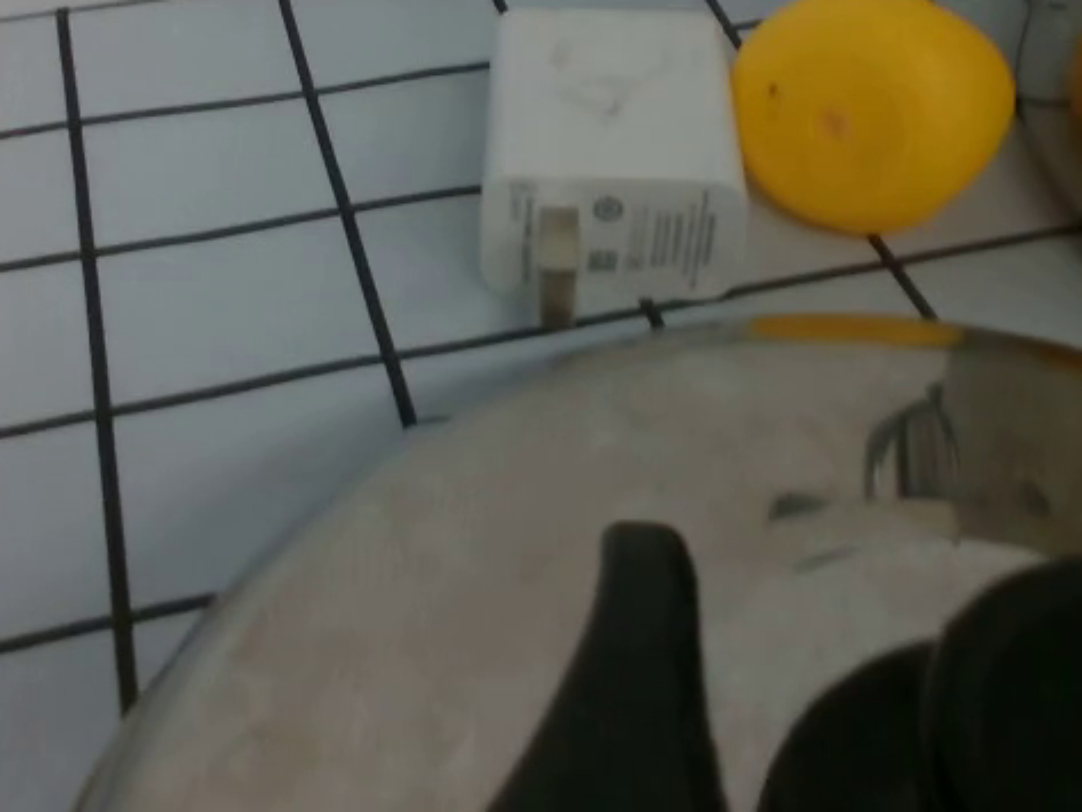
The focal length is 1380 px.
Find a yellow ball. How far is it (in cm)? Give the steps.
Location: (870, 99)
Edge pixels: (769, 199), (954, 14)
Size in pixels = √((954 - 769)² + (199 - 14)²) = 262 px
True size ≈ 5.5 cm
Depth = focal length × true size / size in pixels = 1380 × 5.5 / 262 = 29.0 cm
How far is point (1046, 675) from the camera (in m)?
0.124
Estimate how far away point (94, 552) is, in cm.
25.0
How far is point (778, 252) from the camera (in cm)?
31.6
